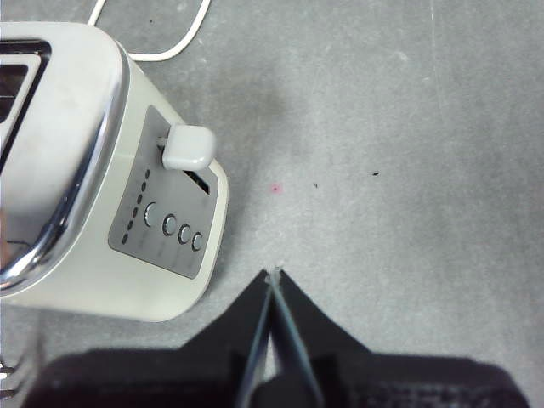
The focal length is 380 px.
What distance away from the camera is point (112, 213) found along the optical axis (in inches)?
7.65

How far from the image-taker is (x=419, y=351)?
28.3 cm

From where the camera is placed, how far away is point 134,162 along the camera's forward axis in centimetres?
20.5

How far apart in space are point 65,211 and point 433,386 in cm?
17.2

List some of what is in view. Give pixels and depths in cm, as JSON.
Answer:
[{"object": "button", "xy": [184, 234], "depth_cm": 26.1}]

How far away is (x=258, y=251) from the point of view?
336mm

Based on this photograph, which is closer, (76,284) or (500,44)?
(76,284)

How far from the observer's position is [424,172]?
0.327 metres

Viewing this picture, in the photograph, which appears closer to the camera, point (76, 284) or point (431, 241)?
point (76, 284)

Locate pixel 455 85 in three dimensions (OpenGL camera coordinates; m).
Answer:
(0.159, 0.106, -0.347)

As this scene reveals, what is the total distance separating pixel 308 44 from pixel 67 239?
31.6 centimetres

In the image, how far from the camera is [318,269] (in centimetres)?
31.9

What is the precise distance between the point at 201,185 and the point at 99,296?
4.04 inches

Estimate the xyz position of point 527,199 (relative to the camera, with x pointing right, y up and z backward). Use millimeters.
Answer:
(194, 3, -301)

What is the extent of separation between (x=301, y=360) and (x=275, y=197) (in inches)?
10.69

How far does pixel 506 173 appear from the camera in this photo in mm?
312

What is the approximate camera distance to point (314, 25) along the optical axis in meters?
0.407

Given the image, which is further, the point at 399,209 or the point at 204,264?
the point at 399,209
